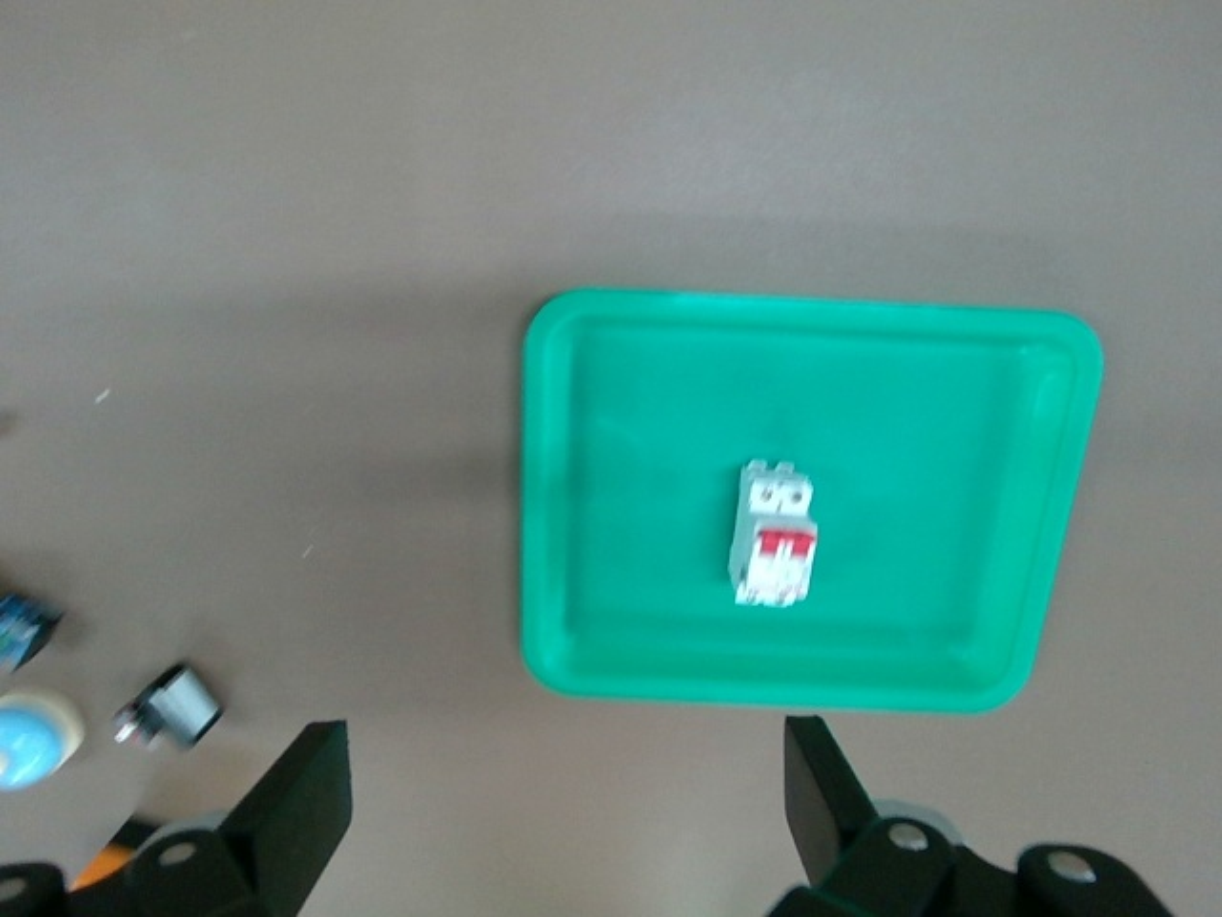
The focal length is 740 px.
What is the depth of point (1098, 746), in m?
0.523
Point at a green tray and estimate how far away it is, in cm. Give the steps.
Location: (936, 421)
Opposite edges: (524, 488), (1067, 516)
Size in the image = sqrt((1067 - 524)^2 + (516 - 488)^2) = 544 px
Actual size ≈ 33.0 cm
Depth = focal length * actual size / size in the image = 740 * 33.0 / 544 = 44.9 cm
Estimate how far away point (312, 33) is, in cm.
40.1
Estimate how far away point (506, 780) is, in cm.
54.2
